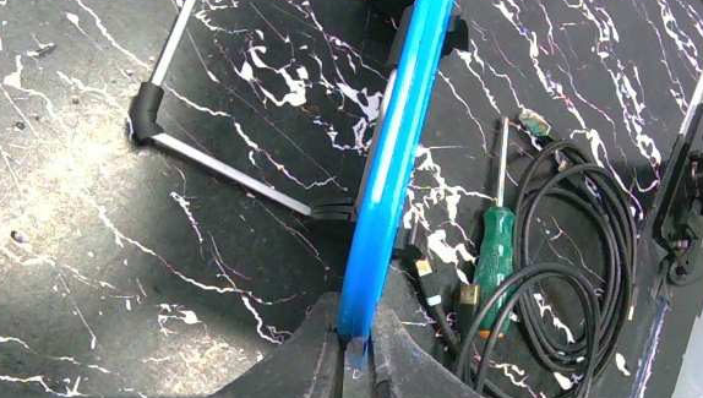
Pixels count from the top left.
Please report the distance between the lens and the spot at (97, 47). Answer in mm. About 248mm
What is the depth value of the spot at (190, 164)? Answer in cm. About 26.3cm
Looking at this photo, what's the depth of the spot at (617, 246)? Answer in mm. About 448mm
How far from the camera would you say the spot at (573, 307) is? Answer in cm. About 40.8cm
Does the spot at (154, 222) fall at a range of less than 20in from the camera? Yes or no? Yes
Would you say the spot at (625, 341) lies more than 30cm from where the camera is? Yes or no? Yes
